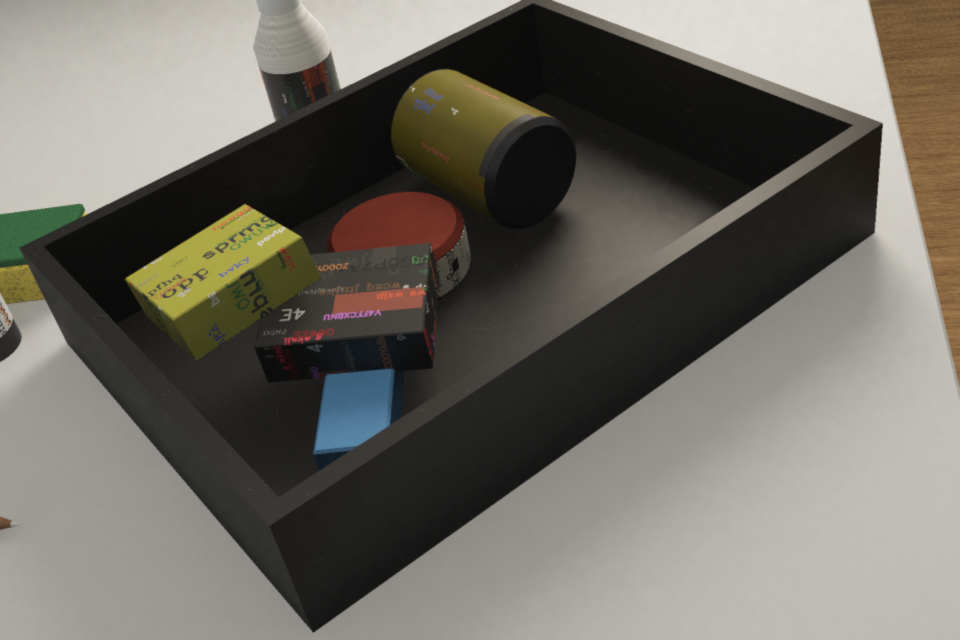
Operator: Straight-line distance, the box seen at [355, 316] to the can seen at [484, 148]? Round it.
Robot: 15 cm.
Operator: Straight-line distance, the spot at pixel [397, 405] to the spot at pixel [301, 278]? Round it.
Robot: 8 cm.
Operator: Straight-line distance, the spot at pixel [494, 32] to the spot at pixel [63, 414]? Round it.
Robot: 39 cm.
Operator: Straight-line distance, the spot at pixel [951, 151] to the spot at pixel [578, 3]? Round it.
Robot: 129 cm.
